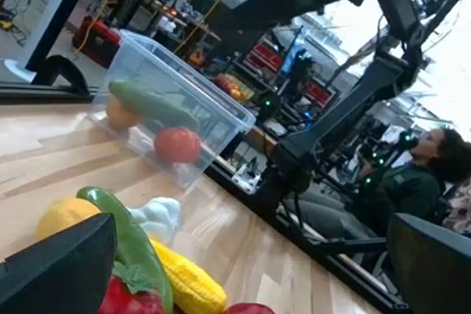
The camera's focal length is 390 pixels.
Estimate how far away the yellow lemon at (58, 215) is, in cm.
30.3
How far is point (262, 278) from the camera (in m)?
0.555
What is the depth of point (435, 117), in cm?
451.8
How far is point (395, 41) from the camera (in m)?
0.722
